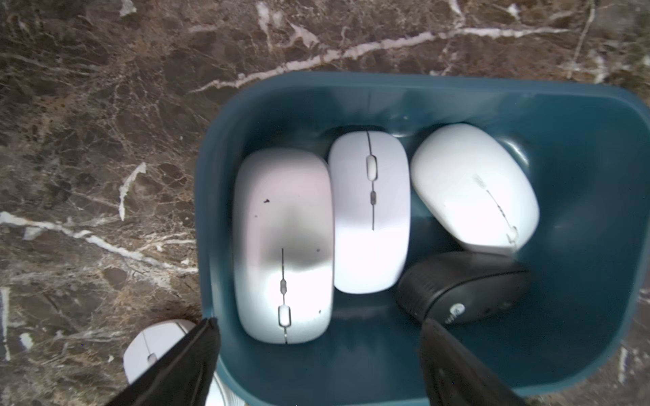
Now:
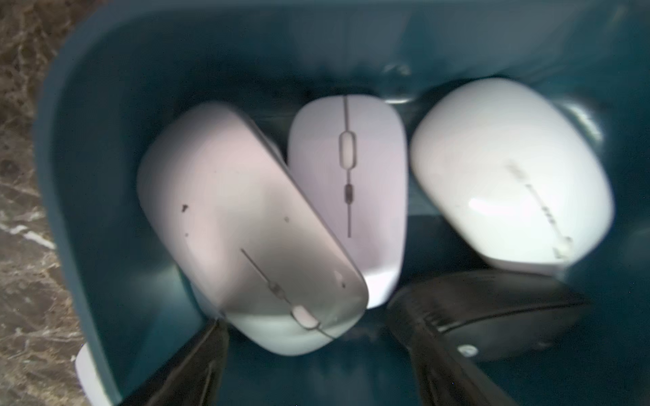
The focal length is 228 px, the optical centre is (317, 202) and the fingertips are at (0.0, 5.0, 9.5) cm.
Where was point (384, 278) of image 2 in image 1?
[395, 263]
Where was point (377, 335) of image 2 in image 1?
[387, 314]
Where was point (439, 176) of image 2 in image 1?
[430, 186]
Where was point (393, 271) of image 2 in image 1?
[401, 257]
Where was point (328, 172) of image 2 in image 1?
[359, 182]
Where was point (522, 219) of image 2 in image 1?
[485, 214]
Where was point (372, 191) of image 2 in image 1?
[388, 196]
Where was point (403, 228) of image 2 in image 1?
[408, 223]
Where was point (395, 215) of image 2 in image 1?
[402, 214]
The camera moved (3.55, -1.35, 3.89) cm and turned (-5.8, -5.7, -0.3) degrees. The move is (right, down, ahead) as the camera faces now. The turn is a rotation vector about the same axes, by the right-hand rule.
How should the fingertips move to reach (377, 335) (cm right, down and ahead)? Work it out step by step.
In image 1: (387, 314)
Lens distortion: small
Corrected for the turn = (387, 314) rotated by (5.8, 5.7, 0.3) degrees = (408, 290)
Shift in y = 290 − 335 = -45 px
Pixels from centre = 290 − 202 = 88 px
Depth = (focal length × move down − pixels from centre × move ahead) ÷ shift = (228 × (-1.35) − 88 × 3.89) ÷ (-45) = (-307.8 − 342.32) ÷ (-45) = -650.12 ÷ (-45) = 14.4 cm
Right of the camera ≈ 3.8 cm
Down from the camera ≈ 7.9 cm
Offset = (right, down, depth) − fingertips = (3.8, 7.9, 14.4) − (0.0, 5.0, 9.5) = (3.8, 2.9, 4.9) cm
Between the fingers? no
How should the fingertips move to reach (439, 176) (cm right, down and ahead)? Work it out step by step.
In image 1: (430, 186)
Lens distortion: small
Corrected for the turn = (430, 186) rotated by (5.8, 5.7, 0.3) degrees = (462, 162)
Shift in x = 462 − 439 = 23 px
Pixels from centre = 462 − 317 = 145 px
Depth = (focal length × move right − pixels from centre × move ahead) ÷ shift = (228 × 3.55 − 145 × 3.89) ÷ 23 = (809.4 − 564.05) ÷ 23 = 245.35 ÷ 23 = 10.7 cm
Right of the camera = (x − centre x) × depth ÷ focal length = (439 − 317) × 10.7 ÷ 228 = 5.7 cm
Down from the camera = (y − centre y) × depth ÷ focal length = (176 − 202) × 10.7 ÷ 228 = -1.2 cm
Offset = (right, down, depth) − fingertips = (5.7, -1.2, 10.7) − (0.0, 5.0, 9.5) = (5.7, -6.2, 1.2) cm
Between the fingers? no
